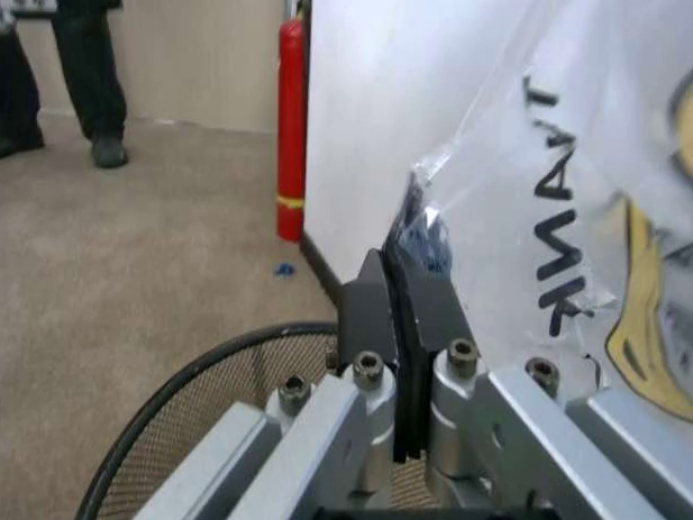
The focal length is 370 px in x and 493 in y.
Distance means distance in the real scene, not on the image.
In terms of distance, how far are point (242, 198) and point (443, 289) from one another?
1.191m

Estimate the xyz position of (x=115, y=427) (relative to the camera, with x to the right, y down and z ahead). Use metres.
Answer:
(-0.338, 0.183, 0.525)

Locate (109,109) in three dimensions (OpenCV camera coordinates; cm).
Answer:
(-84.3, -40.0, 128.8)

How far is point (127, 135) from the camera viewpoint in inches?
62.79

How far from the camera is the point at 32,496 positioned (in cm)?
43.9

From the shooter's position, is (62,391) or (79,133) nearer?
(62,391)

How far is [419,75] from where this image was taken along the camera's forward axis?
512mm

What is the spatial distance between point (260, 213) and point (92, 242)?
44.5cm

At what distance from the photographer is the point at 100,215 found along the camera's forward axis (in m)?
1.011

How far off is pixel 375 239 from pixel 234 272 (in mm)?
391

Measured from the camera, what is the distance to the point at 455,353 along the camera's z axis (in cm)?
8.8

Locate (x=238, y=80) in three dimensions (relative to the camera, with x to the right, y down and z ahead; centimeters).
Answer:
(-52.7, -65.5, 177.9)

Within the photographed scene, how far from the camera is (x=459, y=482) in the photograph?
3.56 inches

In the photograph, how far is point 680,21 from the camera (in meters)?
0.216

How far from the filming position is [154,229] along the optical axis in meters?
0.990

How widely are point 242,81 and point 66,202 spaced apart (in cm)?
95.3

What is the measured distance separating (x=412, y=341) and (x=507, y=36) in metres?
0.376

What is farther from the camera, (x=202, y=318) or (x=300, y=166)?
(x=300, y=166)

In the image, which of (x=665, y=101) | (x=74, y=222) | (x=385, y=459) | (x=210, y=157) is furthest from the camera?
(x=210, y=157)

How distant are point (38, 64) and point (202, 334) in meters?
1.586

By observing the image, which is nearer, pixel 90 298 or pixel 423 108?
pixel 423 108

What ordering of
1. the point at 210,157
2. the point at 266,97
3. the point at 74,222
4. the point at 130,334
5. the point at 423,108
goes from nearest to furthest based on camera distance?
the point at 423,108 → the point at 130,334 → the point at 74,222 → the point at 210,157 → the point at 266,97

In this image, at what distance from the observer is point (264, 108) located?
1847mm
